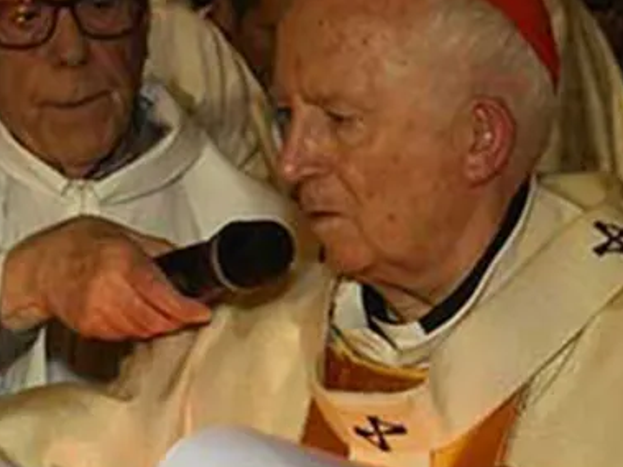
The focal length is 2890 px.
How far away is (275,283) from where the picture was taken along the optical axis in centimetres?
336

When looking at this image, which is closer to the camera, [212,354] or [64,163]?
[212,354]

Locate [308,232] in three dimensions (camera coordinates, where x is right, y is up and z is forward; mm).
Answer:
(-4, 1, 3557)

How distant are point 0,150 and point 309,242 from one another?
30.3 inches

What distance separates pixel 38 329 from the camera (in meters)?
3.83

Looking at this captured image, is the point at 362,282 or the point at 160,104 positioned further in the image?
the point at 160,104

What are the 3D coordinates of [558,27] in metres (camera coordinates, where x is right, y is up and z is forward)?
(0.41, 0.34, 4.80)

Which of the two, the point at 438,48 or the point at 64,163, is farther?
the point at 64,163

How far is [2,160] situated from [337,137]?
1.17 m

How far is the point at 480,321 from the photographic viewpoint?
3.08 m

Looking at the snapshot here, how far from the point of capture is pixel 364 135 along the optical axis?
3.05m

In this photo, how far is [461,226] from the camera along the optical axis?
307 centimetres

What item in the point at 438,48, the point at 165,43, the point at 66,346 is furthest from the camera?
the point at 165,43

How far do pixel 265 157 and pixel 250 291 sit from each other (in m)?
1.40

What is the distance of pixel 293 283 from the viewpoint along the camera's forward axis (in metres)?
3.36

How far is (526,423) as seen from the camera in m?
3.09

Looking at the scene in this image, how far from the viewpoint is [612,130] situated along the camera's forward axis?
4.83 m

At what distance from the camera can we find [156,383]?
133 inches

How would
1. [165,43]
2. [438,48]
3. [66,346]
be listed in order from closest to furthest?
[438,48]
[66,346]
[165,43]

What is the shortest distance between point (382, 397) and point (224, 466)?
693 mm

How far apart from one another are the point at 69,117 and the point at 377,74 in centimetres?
103

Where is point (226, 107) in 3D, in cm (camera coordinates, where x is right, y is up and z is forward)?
(-15, 22, 496)

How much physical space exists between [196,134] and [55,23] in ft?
1.27
